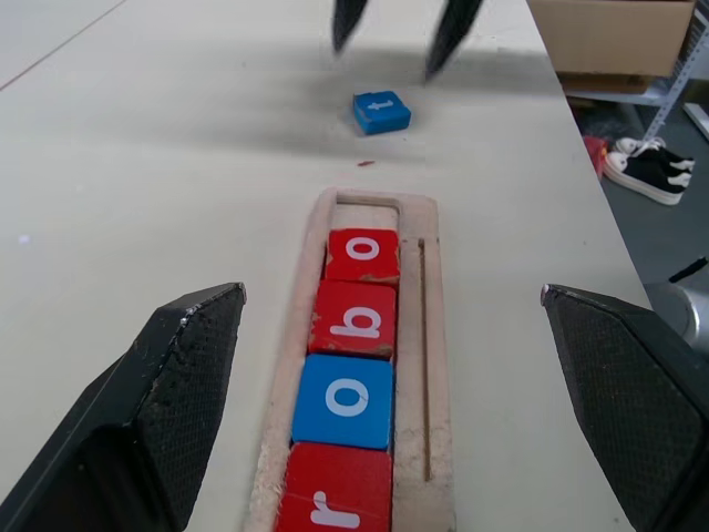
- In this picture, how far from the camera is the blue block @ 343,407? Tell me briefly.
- The blue block @ 343,407 appears at a camera distance of 5.7 inches.
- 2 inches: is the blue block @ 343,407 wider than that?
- no
